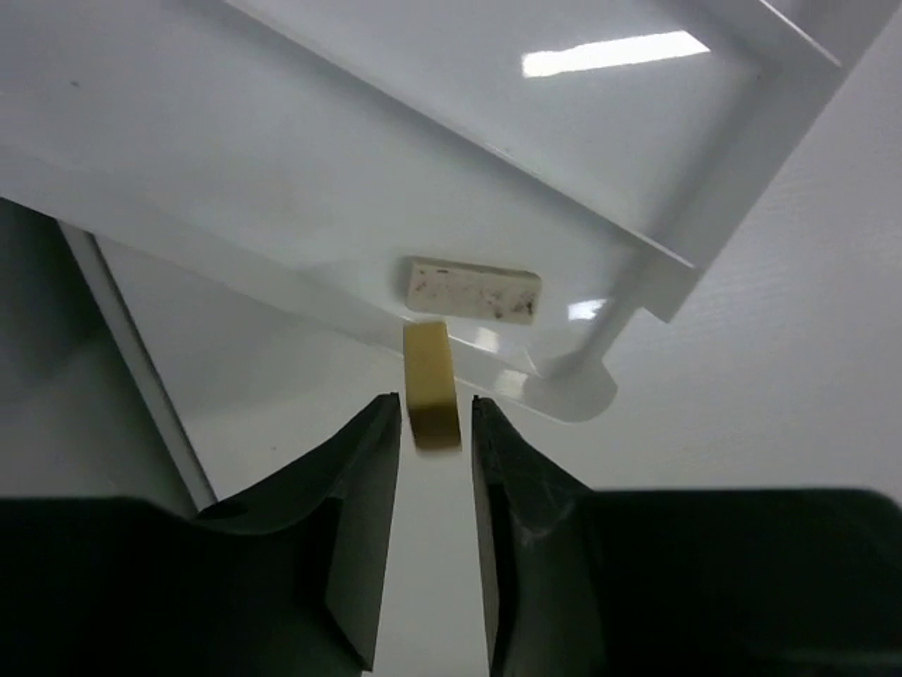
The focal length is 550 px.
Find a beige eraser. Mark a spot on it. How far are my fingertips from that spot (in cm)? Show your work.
Where the fingertips would meet: at (431, 408), depth ≈ 14.9 cm
Beige eraser: at (430, 388), depth ≈ 14.0 cm
Forward = object depth - fingertip depth = 14.0 - 14.9 = -0.9 cm
Right of the fingertips ≈ 0.0 cm
Down from the fingertips ≈ -0.6 cm
Total distance = √(forward² + right² + down²) = √((-0.9)² + 0.0² + (-0.6)²) = 1.1 cm
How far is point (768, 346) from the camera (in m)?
0.274
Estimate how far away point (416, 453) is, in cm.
27.2
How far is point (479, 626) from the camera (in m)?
0.334
